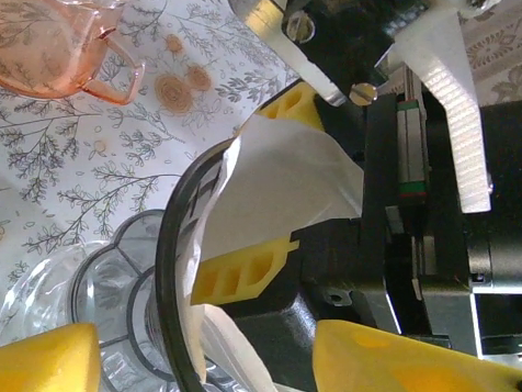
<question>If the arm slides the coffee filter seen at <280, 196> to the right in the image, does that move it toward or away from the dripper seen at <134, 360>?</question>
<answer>away from</answer>
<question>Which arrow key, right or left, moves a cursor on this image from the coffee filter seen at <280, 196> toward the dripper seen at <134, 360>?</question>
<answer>left</answer>
